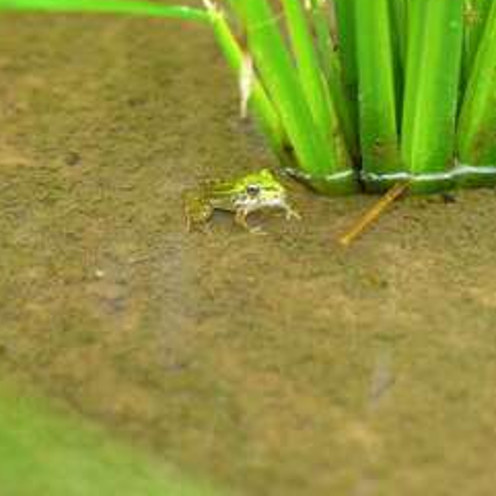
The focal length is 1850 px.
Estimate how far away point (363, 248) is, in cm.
43.6
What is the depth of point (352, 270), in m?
0.43
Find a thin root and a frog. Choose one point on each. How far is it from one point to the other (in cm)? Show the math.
Thin root: at (375, 213), depth ≈ 44.5 cm
Frog: at (237, 200), depth ≈ 44.7 cm
Difference in the image plane ≈ 3.3 cm
Depth difference = 44.7 − 44.5 = 0.2 cm
Distance = √(difference in the image plane² + depth difference²) = √(3.3² + 0.2²) = 3.3 cm
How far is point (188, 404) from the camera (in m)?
0.40
